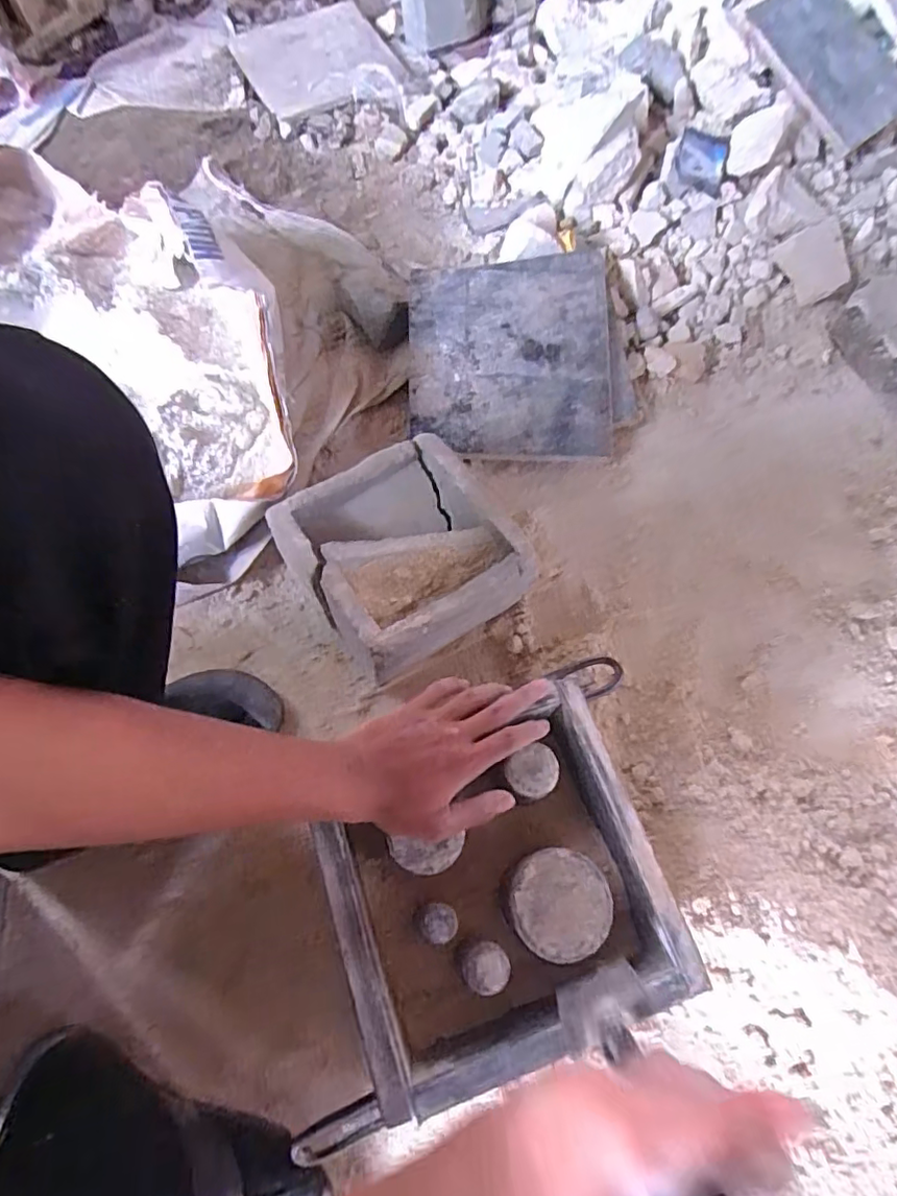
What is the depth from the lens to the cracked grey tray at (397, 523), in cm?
62.6
